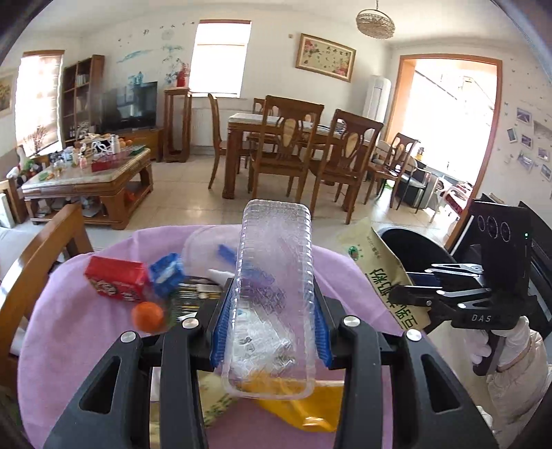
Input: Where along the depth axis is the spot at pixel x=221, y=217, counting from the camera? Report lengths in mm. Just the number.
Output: 1749
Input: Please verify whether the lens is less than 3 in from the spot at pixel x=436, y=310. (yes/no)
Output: No.
